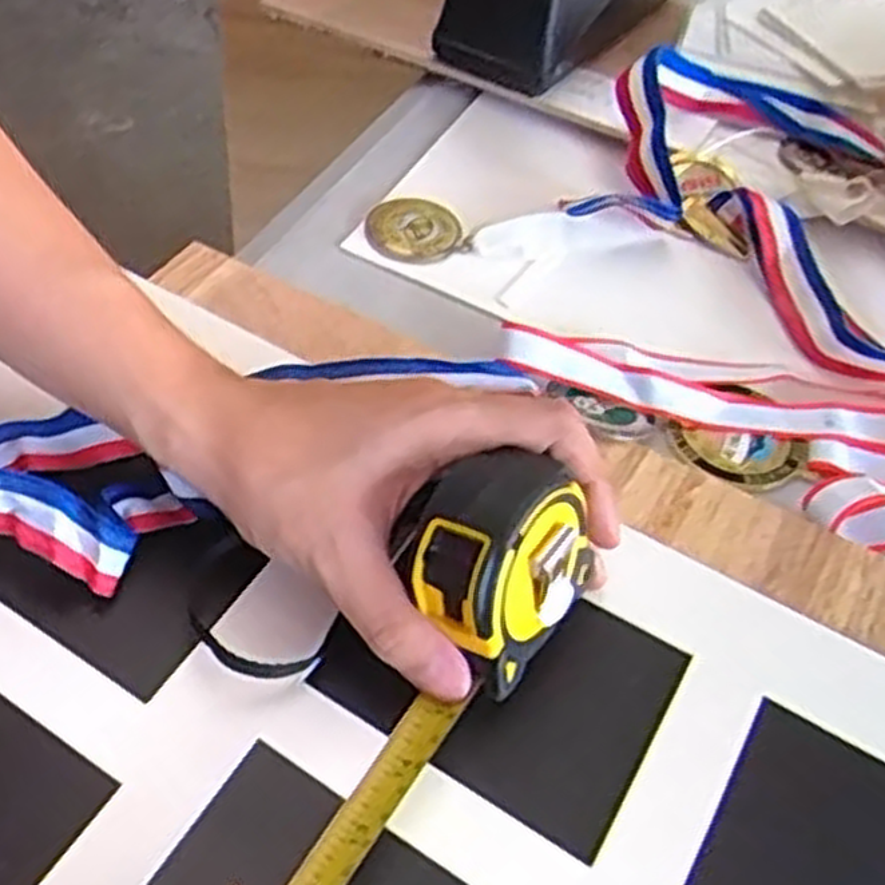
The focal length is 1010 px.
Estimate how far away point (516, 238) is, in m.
0.513
